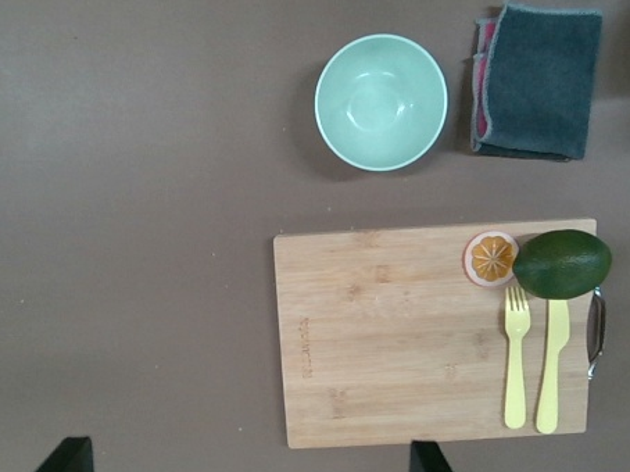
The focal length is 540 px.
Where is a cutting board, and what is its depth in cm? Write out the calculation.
Position in the image: (394, 344)
Edges: (434, 226), (446, 440)
Span in the image = sqrt((446 - 434)^2 + (440 - 226)^2) = 214 px
Physical span: about 23.8 cm
Distance = focal length * physical span / span in the image = 540 * 23.8 / 214 = 60.1 cm
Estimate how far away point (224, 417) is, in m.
0.60
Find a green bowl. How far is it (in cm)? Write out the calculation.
Position in the image: (379, 106)
Edges: (381, 35), (381, 170)
Span in the image = 170 - 35 = 135 px
Physical span: about 12.0 cm
Distance = focal length * physical span / span in the image = 540 * 12.0 / 135 = 48.0 cm
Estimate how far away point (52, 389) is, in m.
0.60
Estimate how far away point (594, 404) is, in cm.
59.2
